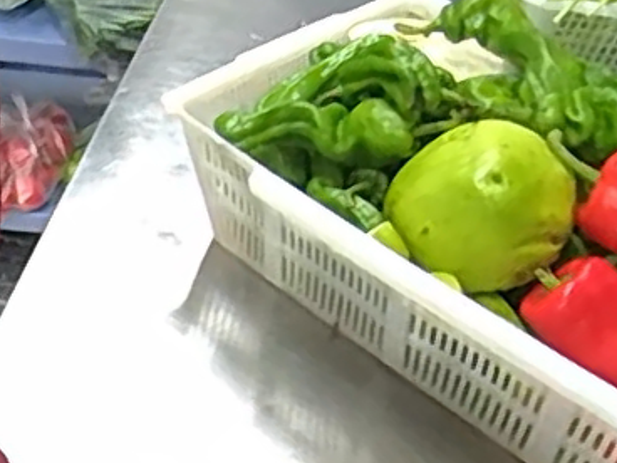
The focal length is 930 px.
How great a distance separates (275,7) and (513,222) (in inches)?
19.41

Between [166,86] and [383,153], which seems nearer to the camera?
[383,153]

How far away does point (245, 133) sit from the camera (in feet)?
1.80

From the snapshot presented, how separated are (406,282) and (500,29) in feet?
0.79

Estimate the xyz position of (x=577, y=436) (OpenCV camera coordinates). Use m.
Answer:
(0.132, 0.102, 0.489)

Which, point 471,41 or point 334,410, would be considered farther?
point 471,41

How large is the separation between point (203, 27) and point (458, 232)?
43.3cm

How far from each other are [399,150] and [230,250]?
5.45 inches

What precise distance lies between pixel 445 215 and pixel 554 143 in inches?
3.11

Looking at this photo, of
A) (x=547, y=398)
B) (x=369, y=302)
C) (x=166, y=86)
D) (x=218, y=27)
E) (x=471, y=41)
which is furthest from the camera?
(x=218, y=27)

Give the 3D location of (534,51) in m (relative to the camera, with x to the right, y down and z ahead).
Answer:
(0.141, -0.115, 0.616)

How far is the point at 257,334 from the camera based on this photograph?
57.6cm

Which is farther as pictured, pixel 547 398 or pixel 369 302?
pixel 369 302

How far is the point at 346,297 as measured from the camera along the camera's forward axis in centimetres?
55.9

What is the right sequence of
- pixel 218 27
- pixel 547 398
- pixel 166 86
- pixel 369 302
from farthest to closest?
1. pixel 218 27
2. pixel 166 86
3. pixel 369 302
4. pixel 547 398

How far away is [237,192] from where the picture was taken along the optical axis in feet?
1.91

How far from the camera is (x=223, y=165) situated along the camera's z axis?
1.842ft

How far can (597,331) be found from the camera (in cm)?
49.8

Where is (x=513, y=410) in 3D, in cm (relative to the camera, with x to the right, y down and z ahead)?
(10.6, 9.4, 51.2)

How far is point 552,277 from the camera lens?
0.50m

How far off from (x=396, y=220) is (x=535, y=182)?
2.89 inches

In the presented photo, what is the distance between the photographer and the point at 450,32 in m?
0.66

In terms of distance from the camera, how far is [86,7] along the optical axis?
1291 millimetres
